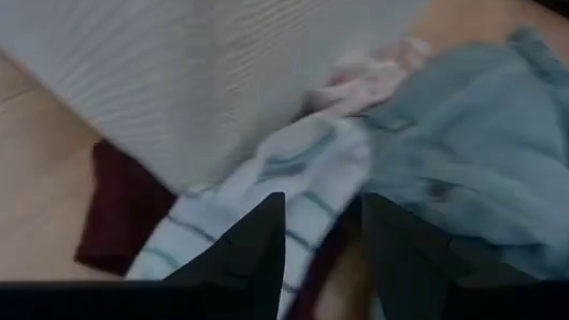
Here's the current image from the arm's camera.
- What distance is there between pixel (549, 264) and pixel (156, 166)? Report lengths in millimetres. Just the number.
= 189
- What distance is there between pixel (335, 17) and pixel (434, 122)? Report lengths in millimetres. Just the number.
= 82
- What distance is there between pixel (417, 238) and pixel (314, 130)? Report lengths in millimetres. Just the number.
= 109
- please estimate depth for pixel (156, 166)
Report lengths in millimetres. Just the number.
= 184
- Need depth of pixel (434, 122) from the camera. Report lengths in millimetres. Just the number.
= 195
